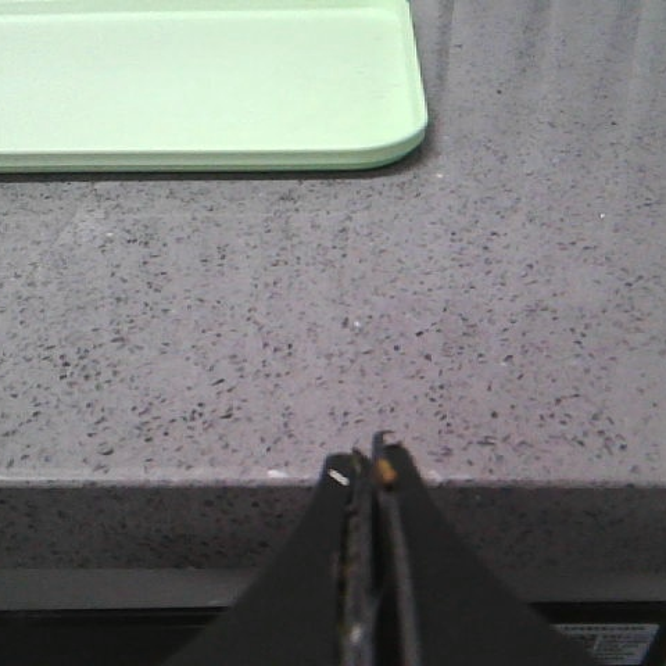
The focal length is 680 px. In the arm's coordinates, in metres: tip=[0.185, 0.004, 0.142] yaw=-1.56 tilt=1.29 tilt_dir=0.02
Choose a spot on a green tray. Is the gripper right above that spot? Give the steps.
Green tray: at (32, 83)
Where the gripper would land: (383, 624)
Error right in the image: about -0.185 m
Error up in the image: about 0.311 m
Image right, in the arm's axes = (cos(yaw), sin(yaw)) = (cos(-1.56), sin(-1.56)) = (0.011, -1.000)
Image up, in the arm's axes = (-sin(yaw), cos(yaw)) = (1.000, 0.011)
Move = error right * image right + error up * image up = -0.185 * (0.011, -1.000) + 0.311 * (1.000, 0.011) = (0.309, 0.188) m
New position = tip + move = (0.185, 0.004) + (0.309, 0.188) = (0.494, 0.192) m
Length of the move = sqrt(0.309^2 + 0.188^2) = 0.362 m
Lined up (within 0.02 m)? 0.362 >= 0.02, so no
